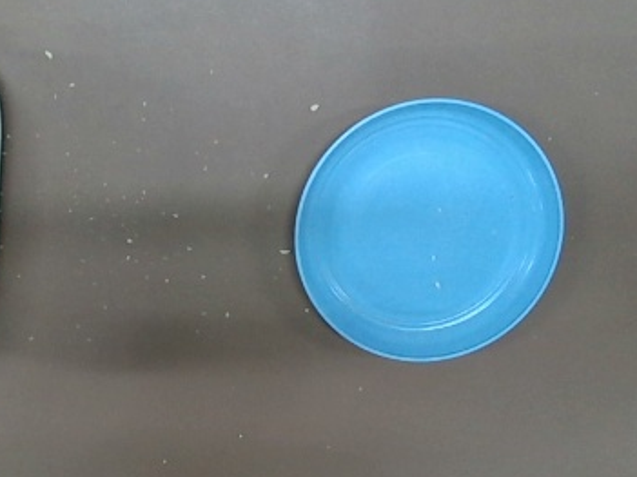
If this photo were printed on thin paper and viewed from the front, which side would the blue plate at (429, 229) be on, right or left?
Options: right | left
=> right
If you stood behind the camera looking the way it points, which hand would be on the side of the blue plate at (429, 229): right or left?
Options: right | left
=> right
